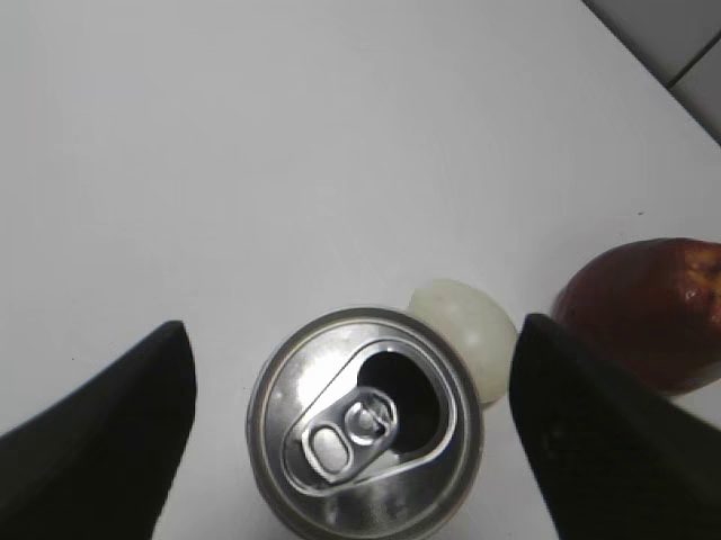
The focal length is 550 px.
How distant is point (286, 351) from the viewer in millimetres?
132

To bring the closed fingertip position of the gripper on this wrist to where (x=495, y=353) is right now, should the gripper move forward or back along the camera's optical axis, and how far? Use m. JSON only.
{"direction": "forward", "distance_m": 0.119}

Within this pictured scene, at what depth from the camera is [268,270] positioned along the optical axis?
0.287 metres

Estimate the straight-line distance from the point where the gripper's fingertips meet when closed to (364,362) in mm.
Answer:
11

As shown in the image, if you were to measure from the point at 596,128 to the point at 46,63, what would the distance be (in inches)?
12.74

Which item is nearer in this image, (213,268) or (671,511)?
(671,511)

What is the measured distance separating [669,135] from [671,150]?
0.010m

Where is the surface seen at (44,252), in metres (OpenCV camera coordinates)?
(-0.163, 0.002, 0.285)

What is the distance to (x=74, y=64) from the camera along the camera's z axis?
327 mm

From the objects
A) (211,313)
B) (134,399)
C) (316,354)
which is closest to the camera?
(134,399)

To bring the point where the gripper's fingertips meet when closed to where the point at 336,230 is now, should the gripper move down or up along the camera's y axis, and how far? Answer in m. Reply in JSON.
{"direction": "up", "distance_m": 0.036}

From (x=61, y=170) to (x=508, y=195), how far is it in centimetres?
24.5

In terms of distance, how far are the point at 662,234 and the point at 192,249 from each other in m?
0.252

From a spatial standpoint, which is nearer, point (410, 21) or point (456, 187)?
point (456, 187)

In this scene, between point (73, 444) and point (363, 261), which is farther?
point (363, 261)

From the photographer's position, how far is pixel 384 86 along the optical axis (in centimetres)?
33.1

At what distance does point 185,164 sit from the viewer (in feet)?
1.004

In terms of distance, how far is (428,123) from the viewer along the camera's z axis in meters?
0.322

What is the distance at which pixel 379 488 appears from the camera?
123mm

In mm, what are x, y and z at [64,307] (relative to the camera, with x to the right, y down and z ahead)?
(-147, 29, 276)

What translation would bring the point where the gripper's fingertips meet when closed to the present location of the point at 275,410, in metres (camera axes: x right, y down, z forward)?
(-0.019, 0.011, 0.005)

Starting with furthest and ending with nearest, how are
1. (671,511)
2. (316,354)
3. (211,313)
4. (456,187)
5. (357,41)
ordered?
(357,41) → (456,187) → (211,313) → (316,354) → (671,511)

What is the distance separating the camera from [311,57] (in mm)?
336

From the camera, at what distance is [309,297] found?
28.2cm

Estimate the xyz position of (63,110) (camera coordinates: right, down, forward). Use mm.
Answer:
(-169, -79, 315)

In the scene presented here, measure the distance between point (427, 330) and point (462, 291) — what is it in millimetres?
123

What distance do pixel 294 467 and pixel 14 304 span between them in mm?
221
